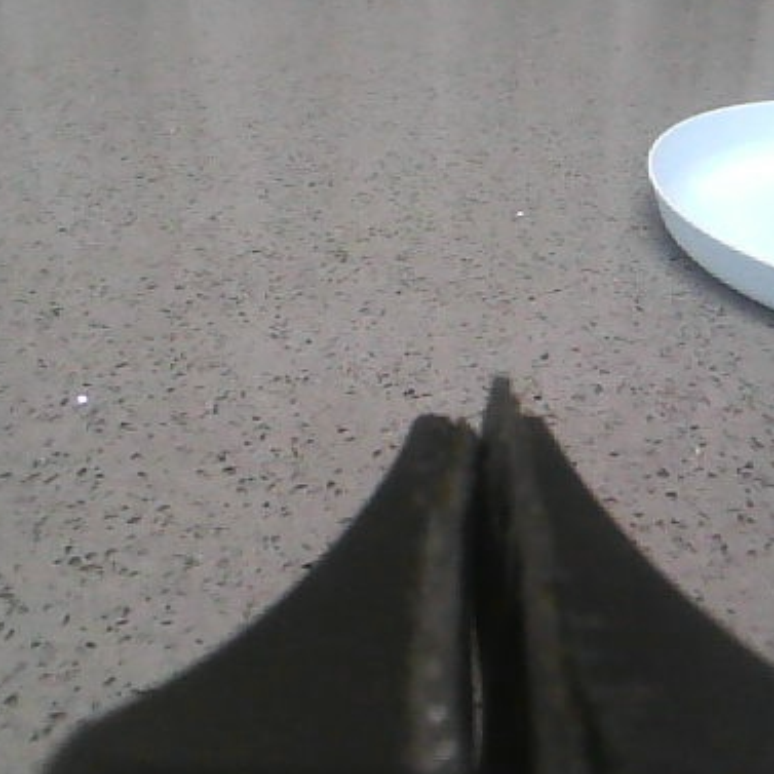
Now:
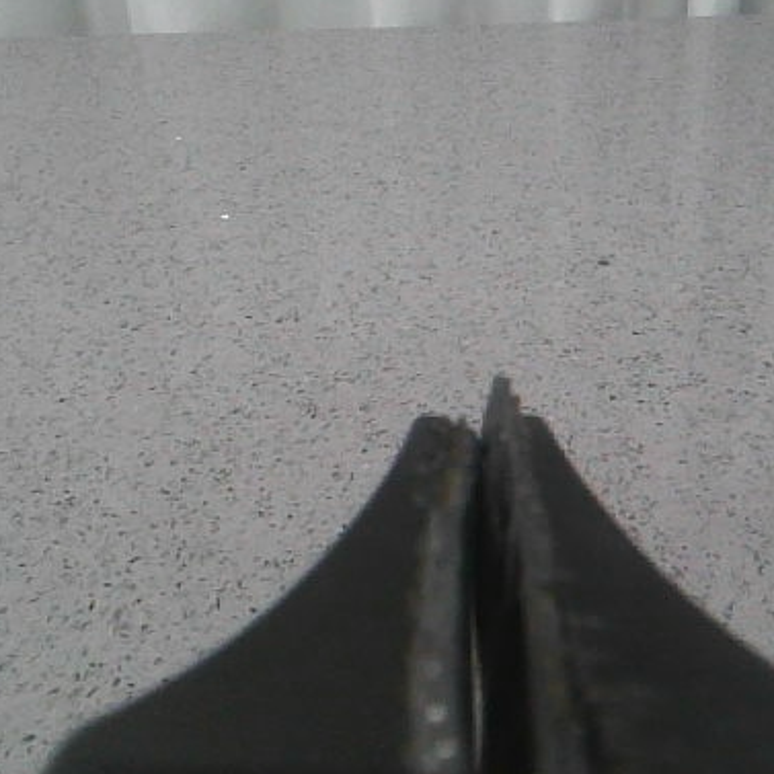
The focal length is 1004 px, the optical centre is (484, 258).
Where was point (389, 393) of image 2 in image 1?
[433, 255]
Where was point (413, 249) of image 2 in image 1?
[466, 144]
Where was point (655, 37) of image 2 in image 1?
[728, 6]
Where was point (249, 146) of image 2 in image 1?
[294, 60]
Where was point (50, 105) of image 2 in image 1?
[91, 22]
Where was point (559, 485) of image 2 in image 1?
on the gripper
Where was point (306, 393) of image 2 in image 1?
[340, 249]
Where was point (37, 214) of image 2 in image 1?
[64, 97]
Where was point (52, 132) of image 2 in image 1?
[90, 40]
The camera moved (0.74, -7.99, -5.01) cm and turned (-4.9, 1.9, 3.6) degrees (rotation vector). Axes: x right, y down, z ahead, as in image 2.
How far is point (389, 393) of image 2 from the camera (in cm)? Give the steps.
Match in image 1: (433, 255)
Lens distortion: small
With the camera's turn undone = (433, 255) rotated by (4.9, -1.9, -3.6) degrees = (396, 173)
Disparity in y = 173 - 393 = -220 px
Pixels from centre = 173 - 258 = -85 px
Depth = (focal length × move down - pixels from centre × move ahead) / disparity = (1004 × (-7.99) - (-85) × (-5.01)) / (-220) = (-8021.96 - 425.85) / (-220) = -8447.81 / (-220) = 38.4 cm
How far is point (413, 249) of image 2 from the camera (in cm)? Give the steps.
Match in image 1: (466, 144)
Lens distortion: small
With the camera's turn undone = (466, 144) rotated by (4.9, -1.9, -3.6) degrees = (422, 58)
Disparity in y = 58 - 249 = -191 px
Pixels from centre = 58 - 258 = -200 px
Depth = (focal length × move down - pixels from centre × move ahead) / disparity = (1004 × (-7.99) - (-200) × (-5.01)) / (-191) = (-8021.96 - 1002) / (-191) = -9023.96 / (-191) = 47.2 cm
